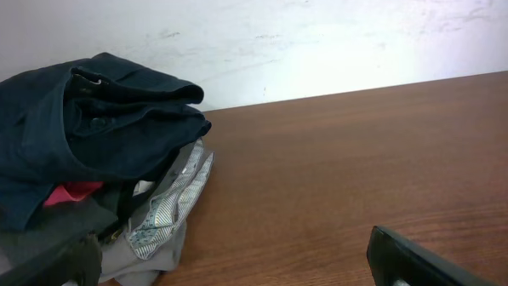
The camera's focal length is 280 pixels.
end effector to the grey garment at (66,219) axial (centimeters): 12
the navy garment at (88,119) approach depth from the jaw tips (centimeters): 17
L/R of the navy garment at (88,119) w.r.t. gripper: left
the grey garment at (66,219) left-right relation to gripper: left
TCP lateral offset to the red garment at (71,191) (centimeters): left 15
TCP to the red garment at (71,191) along tool axis (centimeters): 14
